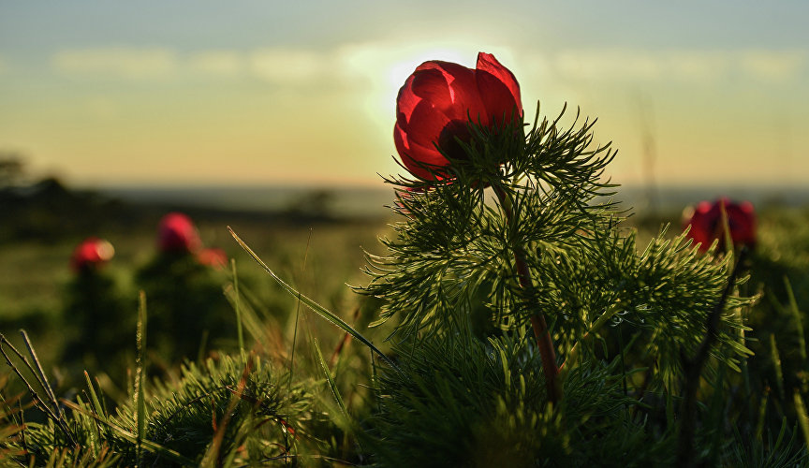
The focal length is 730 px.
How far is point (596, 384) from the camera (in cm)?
35.6
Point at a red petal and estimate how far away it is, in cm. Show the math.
Position in the image: (459, 92)
Endpoints: (439, 61), (483, 124)
Span in pixels = sqrt((483 - 439)^2 + (124 - 61)^2) = 77 px
Actual span: about 3.6 cm
Distance from the camera = focal length * actual span / span in pixels = 730 * 3.6 / 77 = 34.1 cm
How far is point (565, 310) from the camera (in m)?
0.343
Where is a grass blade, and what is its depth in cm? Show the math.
Position in the image: (312, 302)
Endpoints: (227, 229), (396, 368)
Span in pixels = sqrt((396 - 227)^2 + (368 - 229)^2) = 219 px
Actual span: about 11.0 cm
Distance from the camera = focal length * actual span / span in pixels = 730 * 11.0 / 219 = 36.7 cm
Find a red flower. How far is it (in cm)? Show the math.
Position in the image: (450, 109)
Endpoints: (396, 147), (508, 70)
Span in pixels = sqrt((508 - 396)^2 + (147 - 70)^2) = 136 px
Actual span: about 6.4 cm
Distance from the camera = focal length * actual span / span in pixels = 730 * 6.4 / 136 = 34.4 cm
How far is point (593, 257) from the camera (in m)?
0.346
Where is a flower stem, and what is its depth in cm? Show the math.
Position in the image: (537, 314)
Endpoints: (502, 189), (558, 401)
Span in pixels = sqrt((558 - 502)^2 + (401 - 189)^2) = 219 px
Actual span: about 10.2 cm
Distance from the camera = focal length * actual span / span in pixels = 730 * 10.2 / 219 = 34.0 cm
